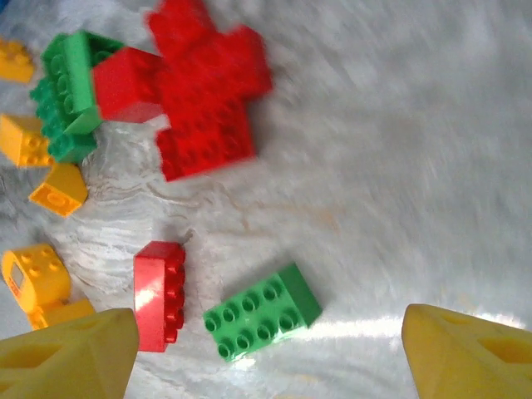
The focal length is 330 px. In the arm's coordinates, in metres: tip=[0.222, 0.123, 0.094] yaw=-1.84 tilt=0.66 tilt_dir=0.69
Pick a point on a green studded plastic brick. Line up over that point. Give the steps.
Green studded plastic brick: at (279, 307)
Going straight down, the gripper lands at: (355, 258)
Error right in the image ≈ -0.034 m
Error up in the image ≈ -0.025 m
Image right, in the arm's axes = (cos(yaw), sin(yaw)) = (cos(-1.84), sin(-1.84)) = (-0.266, -0.964)
Image up, in the arm's axes = (-sin(yaw), cos(yaw)) = (0.964, -0.266)
Move = error right × image right + error up × image up = -0.034 × (-0.266, -0.964) + (-0.025) × (0.964, -0.266) = (-0.015, 0.039) m
New position = tip + move = (0.222, 0.123) + (-0.015, 0.039) = (0.207, 0.162) m
Length of the move = √((-0.015)² + 0.039²) = 0.042 m
Lined up already (within 0.02 m)? 0.042 ≥ 0.02, so no
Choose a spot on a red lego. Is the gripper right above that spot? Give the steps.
Red lego: at (160, 269)
Going straight down, the gripper lands at: (355, 258)
Error right in the image ≈ -0.108 m
Error up in the image ≈ -0.013 m
Image right, in the arm's axes = (cos(yaw), sin(yaw)) = (cos(-1.84), sin(-1.84)) = (-0.266, -0.964)
Image up, in the arm's axes = (-sin(yaw), cos(yaw)) = (0.964, -0.266)
Move = error right × image right + error up × image up = -0.108 × (-0.266, -0.964) + (-0.013) × (0.964, -0.266) = (0.016, 0.108) m
New position = tip + move = (0.222, 0.123) + (0.016, 0.108) = (0.238, 0.231) m
Length of the move = √(0.016² + 0.108²) = 0.109 m
Lined up (within 0.02 m)? 0.109 ≥ 0.02, so no
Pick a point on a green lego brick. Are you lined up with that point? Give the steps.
Green lego brick: at (67, 149)
Going straight down, the gripper lands at: (355, 258)
Error right in the image ≈ -0.214 m
Error up in the image ≈ 0.064 m
Image right, in the arm's axes = (cos(yaw), sin(yaw)) = (cos(-1.84), sin(-1.84)) = (-0.266, -0.964)
Image up, in the arm's axes = (-sin(yaw), cos(yaw)) = (0.964, -0.266)
Move = error right × image right + error up × image up = -0.214 × (-0.266, -0.964) + 0.064 × (0.964, -0.266) = (0.119, 0.189) m
New position = tip + move = (0.222, 0.123) + (0.119, 0.189) = (0.341, 0.312) m
Length of the move = √(0.119² + 0.189²) = 0.223 m
Lined up (within 0.02 m)? 0.223 ≥ 0.02, so no
